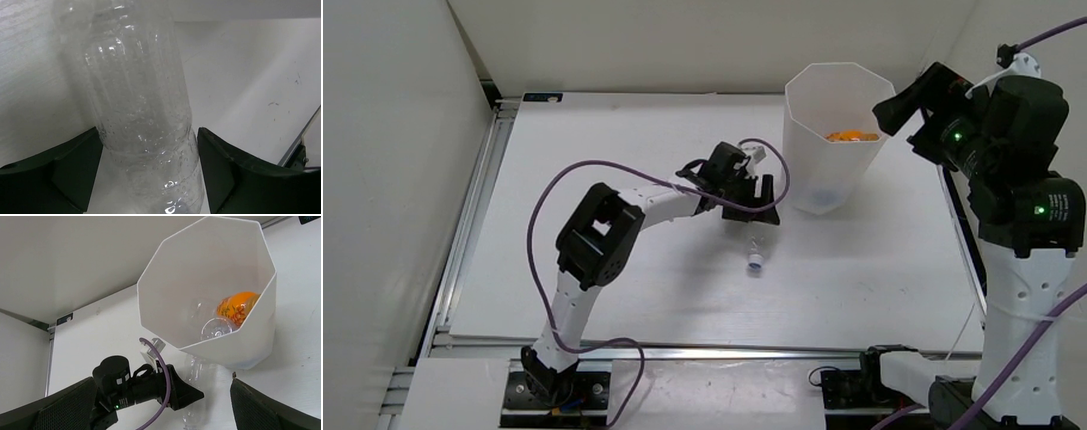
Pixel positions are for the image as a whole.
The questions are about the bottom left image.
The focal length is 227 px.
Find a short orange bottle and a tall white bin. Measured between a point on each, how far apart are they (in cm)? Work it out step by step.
Short orange bottle: pixel (239, 306), depth: about 38.5 cm
Tall white bin: pixel (160, 300), depth: about 42.2 cm
Offset across the image: about 13.7 cm
Depth offset = 42.2 - 38.5 = 3.7 cm
Straight-line distance = sqrt(offset across the image^2 + depth offset^2) = sqrt(13.7^2 + 3.7^2) = 14.2 cm
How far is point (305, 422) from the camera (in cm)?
7.7
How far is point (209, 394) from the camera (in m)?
0.58
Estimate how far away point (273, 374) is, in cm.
51.3
